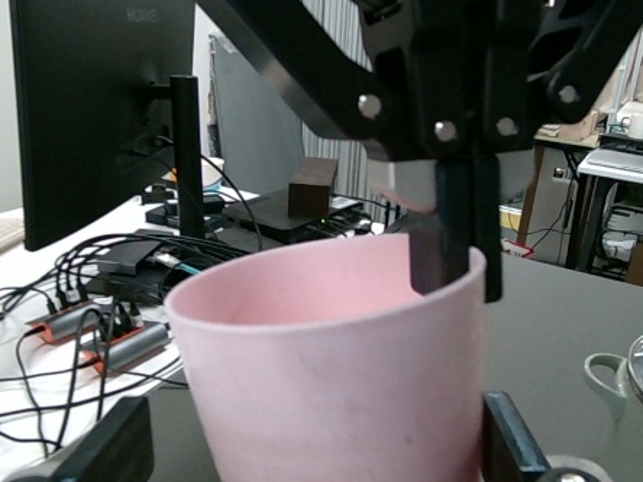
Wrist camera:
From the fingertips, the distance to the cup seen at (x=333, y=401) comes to 6 cm.
